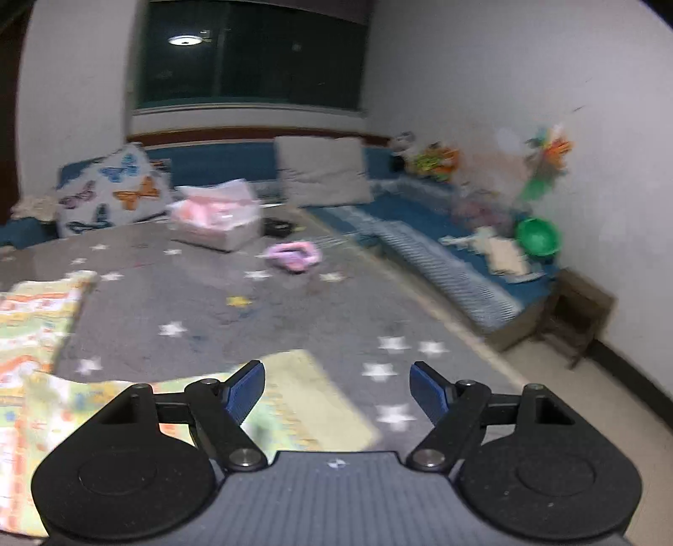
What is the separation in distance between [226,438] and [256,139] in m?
2.12

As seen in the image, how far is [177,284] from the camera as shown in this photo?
0.33 metres

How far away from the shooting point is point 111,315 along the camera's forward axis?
0.863 ft

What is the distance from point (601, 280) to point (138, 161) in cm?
249.0

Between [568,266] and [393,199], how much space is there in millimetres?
1235

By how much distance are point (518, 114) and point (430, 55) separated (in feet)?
3.16

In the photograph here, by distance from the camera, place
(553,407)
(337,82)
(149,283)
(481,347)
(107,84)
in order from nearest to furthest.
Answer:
(553,407)
(481,347)
(149,283)
(107,84)
(337,82)

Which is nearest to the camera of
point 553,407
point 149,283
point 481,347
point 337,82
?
point 553,407

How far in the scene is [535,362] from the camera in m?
1.21

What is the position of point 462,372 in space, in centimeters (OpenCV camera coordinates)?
(11.1, 7.1, 25.1)

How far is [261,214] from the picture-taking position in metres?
0.46

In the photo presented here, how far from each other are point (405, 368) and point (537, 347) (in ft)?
4.65

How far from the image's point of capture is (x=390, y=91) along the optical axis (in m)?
2.31

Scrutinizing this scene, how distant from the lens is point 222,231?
394mm

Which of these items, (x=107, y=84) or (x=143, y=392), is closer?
(x=143, y=392)

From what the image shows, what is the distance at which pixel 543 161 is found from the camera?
4.265 ft

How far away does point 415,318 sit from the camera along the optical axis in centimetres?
31.7

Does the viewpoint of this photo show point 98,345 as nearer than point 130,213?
Yes

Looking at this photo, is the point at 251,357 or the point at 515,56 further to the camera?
the point at 515,56

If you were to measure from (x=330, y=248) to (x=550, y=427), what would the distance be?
41.4 centimetres

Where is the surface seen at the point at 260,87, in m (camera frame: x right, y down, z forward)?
(-0.654, -1.765, 2.231)

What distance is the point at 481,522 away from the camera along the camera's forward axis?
0.04m

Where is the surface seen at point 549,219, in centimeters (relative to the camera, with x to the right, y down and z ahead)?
(118.4, -40.0, 140.9)
